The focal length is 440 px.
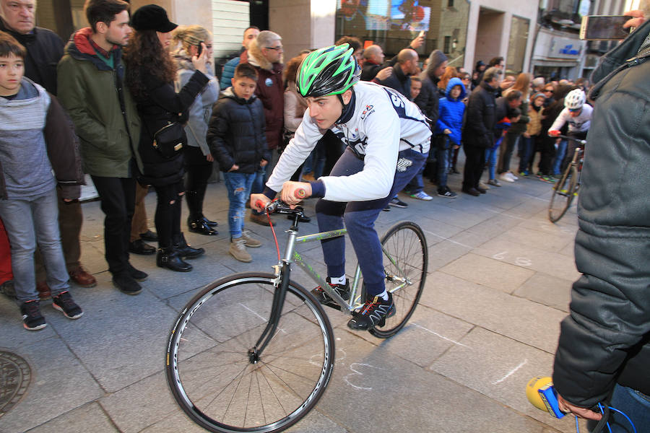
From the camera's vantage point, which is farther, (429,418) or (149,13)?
(149,13)

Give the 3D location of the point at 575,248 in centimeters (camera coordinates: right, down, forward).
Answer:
(78, 10, 137)

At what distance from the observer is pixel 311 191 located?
212cm

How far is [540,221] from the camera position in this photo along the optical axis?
22.5 feet

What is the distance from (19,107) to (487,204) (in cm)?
679

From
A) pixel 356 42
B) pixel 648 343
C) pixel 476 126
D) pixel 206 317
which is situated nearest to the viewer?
pixel 648 343

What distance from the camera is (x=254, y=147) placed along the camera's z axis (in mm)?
4754

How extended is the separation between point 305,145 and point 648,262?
1975mm

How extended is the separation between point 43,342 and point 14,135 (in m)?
1.43

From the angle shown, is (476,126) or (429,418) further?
(476,126)

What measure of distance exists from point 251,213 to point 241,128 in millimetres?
1573

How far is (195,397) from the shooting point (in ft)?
7.80

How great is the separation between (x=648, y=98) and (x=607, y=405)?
3.29ft

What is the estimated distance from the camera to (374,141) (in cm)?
240

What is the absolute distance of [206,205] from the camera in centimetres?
637

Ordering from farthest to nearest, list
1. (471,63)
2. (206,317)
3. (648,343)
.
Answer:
(471,63) → (206,317) → (648,343)

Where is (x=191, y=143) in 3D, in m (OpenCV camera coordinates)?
(-1.44, -0.78, 4.73)

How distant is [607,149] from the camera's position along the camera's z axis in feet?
4.00

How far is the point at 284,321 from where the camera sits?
3123 millimetres

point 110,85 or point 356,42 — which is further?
point 356,42

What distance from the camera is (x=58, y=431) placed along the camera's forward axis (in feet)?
7.60

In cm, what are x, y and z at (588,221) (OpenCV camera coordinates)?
(76, 2, 127)

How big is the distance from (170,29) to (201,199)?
2101 mm
